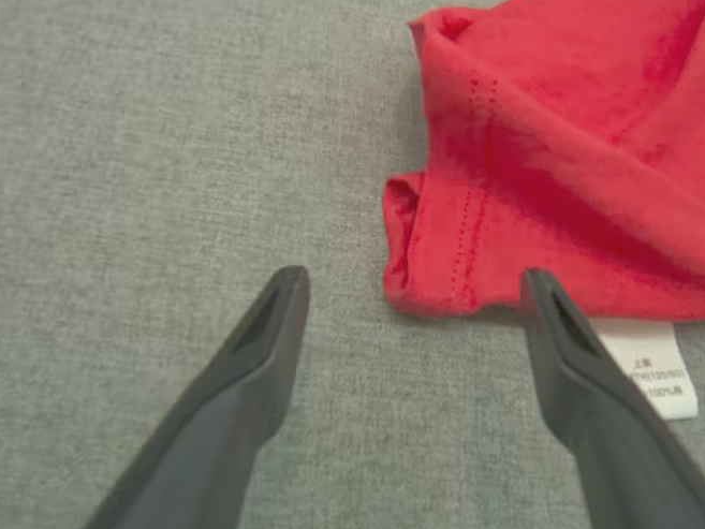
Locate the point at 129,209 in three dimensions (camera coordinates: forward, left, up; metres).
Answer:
(0.137, 0.056, 0.014)

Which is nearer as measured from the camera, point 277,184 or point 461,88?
point 461,88

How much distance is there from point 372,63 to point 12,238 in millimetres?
118

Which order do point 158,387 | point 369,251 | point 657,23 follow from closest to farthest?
1. point 158,387
2. point 369,251
3. point 657,23

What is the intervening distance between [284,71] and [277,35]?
0.017 metres

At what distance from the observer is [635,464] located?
64 millimetres

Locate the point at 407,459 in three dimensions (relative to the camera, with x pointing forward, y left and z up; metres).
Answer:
(0.121, -0.013, -0.045)

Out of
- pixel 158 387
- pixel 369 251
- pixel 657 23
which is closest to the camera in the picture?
pixel 158 387

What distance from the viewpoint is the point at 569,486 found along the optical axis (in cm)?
12.3

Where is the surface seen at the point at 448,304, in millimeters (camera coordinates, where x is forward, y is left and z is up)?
(125, -23, -10)

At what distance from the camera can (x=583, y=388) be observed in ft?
0.243

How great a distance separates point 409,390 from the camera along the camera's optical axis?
127 millimetres

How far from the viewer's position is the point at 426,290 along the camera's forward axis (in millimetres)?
125

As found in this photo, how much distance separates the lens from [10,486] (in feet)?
0.351

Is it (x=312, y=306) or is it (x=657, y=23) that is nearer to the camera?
(x=312, y=306)

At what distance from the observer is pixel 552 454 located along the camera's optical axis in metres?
0.125

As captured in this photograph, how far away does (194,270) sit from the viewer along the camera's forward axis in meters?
0.132

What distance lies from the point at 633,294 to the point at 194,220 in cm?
11.6

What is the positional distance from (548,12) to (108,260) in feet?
0.517

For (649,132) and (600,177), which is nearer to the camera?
(600,177)

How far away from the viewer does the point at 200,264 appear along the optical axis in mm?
133

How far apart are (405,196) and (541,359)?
7.1 centimetres

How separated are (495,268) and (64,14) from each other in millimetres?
154
